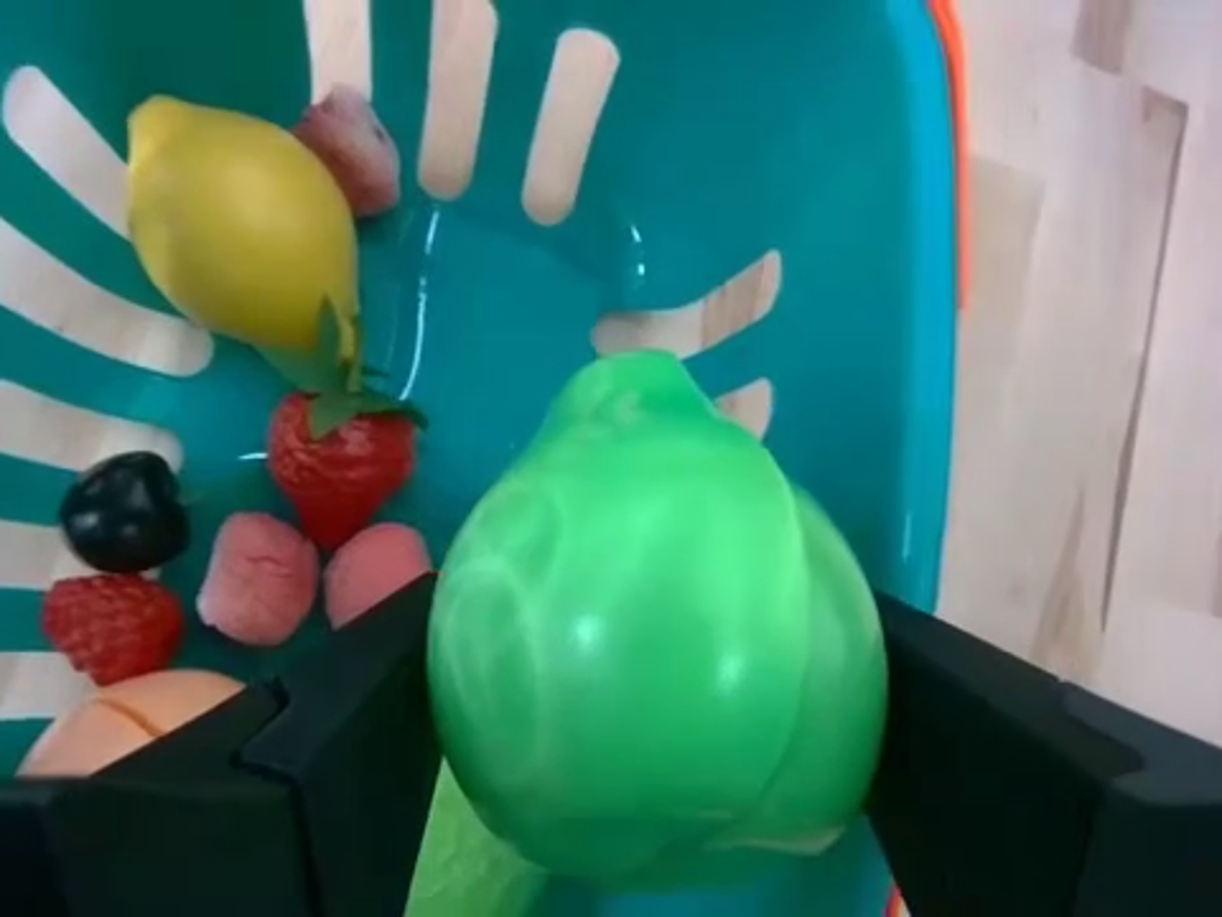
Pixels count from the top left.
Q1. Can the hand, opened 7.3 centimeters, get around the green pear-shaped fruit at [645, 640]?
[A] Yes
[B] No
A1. A

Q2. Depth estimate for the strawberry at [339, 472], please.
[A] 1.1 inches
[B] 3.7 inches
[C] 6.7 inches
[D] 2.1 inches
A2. C

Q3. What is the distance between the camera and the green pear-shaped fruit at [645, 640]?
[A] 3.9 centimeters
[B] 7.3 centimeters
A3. B

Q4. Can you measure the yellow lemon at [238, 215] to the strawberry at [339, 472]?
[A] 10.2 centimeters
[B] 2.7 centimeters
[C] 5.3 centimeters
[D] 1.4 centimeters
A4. C

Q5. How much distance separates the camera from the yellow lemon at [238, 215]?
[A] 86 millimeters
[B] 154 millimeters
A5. B

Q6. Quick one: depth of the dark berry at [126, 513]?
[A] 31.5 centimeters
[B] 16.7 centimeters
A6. B

